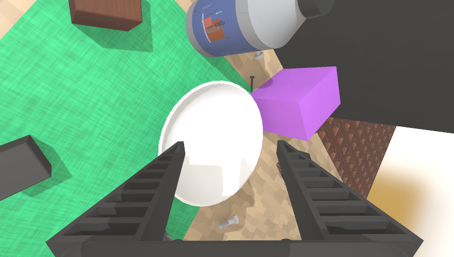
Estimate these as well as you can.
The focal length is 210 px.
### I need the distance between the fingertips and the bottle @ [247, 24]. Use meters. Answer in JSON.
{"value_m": 0.103}

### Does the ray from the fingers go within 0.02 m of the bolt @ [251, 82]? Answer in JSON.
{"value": false}

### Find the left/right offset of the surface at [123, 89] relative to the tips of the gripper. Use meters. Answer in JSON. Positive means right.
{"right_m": -0.107}

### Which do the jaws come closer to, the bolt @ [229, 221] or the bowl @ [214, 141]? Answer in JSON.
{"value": "bowl"}

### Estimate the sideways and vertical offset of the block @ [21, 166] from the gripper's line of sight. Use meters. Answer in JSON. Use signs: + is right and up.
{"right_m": -0.150, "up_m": -0.013}

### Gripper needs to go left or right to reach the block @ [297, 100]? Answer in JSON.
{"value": "right"}

